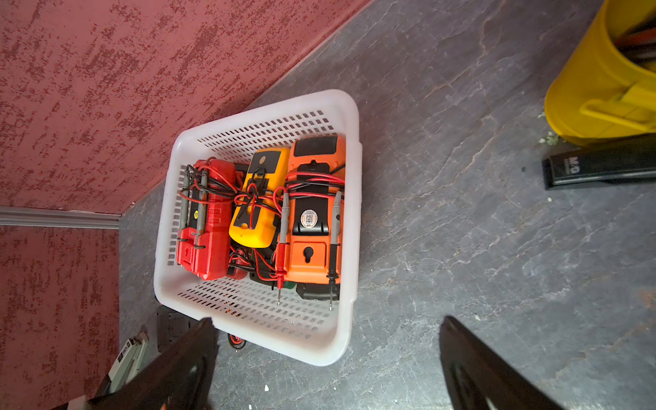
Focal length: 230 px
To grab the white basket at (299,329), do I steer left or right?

Left.

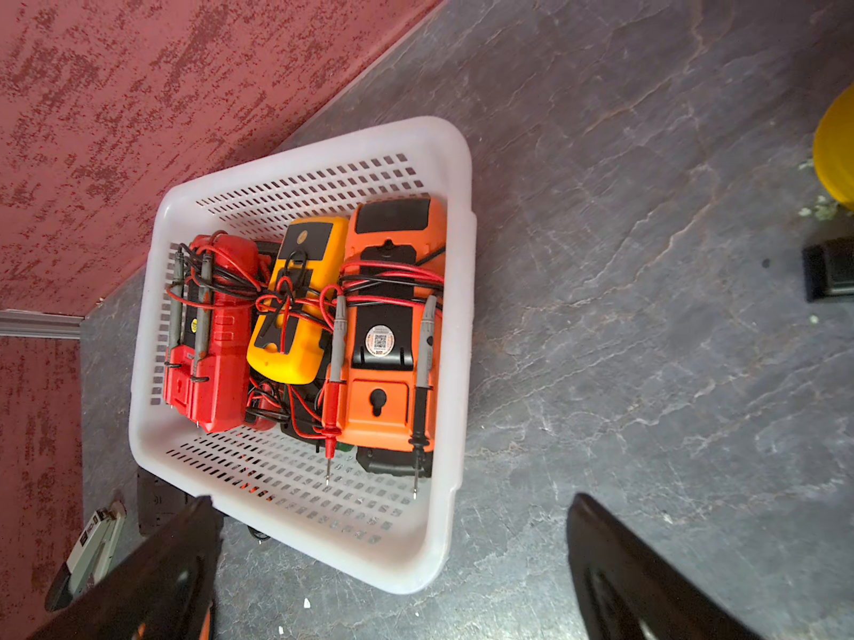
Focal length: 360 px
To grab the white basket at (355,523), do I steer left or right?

Left.

